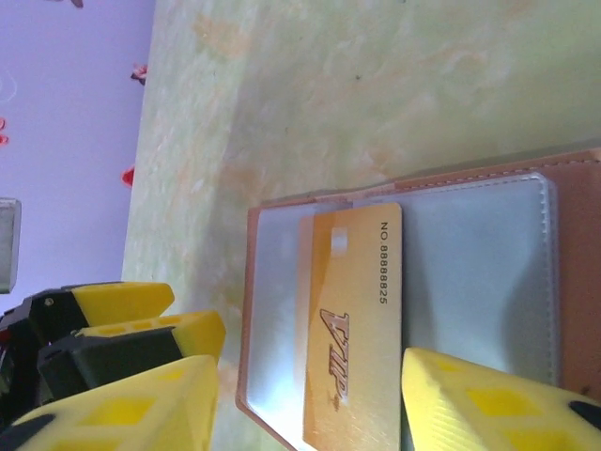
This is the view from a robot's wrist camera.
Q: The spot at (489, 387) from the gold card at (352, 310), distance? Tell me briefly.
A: My estimate is 48 mm.
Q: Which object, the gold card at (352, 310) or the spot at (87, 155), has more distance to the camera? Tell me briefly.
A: The spot at (87, 155) lies farther out.
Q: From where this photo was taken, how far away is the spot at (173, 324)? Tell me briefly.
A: Somewhere near 159 mm.
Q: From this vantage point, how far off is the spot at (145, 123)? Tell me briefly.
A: 510 mm from the camera.
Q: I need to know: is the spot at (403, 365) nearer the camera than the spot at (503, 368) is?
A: No
